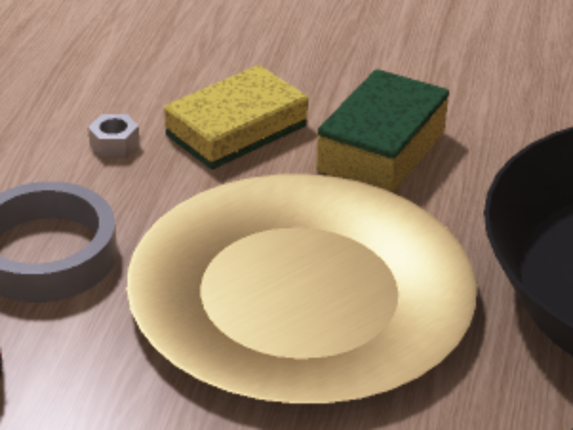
Give the depth of the spot at <292, 373> relative to the camera. I need it in mm. Roughly is fine. Answer in a sentence.
It's roughly 744 millimetres from the lens.

Along the viewing direction, how far away is the spot at <153, 202> (mm)? Roughly is fine. Answer in a sentence.
Its depth is about 885 millimetres.

Can you tell how far the spot at <533, 185> is from the camera (mm)? Roughly is fine. Tell me briefly.
865 millimetres.

